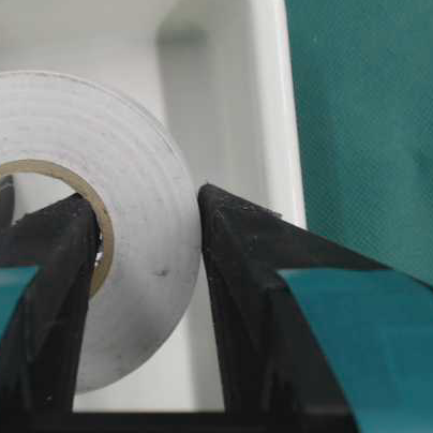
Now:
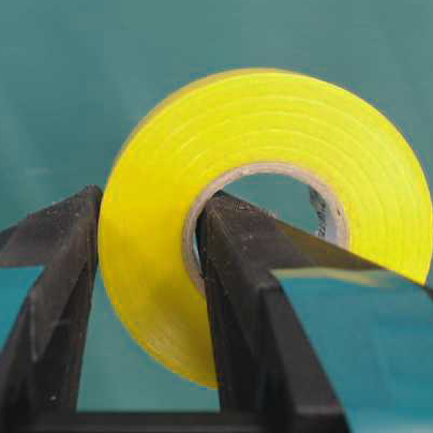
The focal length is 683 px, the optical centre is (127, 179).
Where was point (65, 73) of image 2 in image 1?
out of view
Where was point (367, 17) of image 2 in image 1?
out of view
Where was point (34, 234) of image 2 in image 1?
on the gripper
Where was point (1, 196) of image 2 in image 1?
out of view
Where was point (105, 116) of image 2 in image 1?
out of view
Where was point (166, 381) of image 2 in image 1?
out of view
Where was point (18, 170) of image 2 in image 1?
out of view
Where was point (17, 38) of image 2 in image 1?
out of view
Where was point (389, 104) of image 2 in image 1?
out of view
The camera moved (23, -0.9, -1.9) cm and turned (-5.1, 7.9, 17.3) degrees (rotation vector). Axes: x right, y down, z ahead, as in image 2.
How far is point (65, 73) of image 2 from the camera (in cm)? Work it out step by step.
Match in image 1: out of view, so can't triangulate
Depth: about 23.9 cm
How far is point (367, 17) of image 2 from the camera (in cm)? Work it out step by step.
Match in image 1: out of view, so can't triangulate
Depth: about 23.4 cm
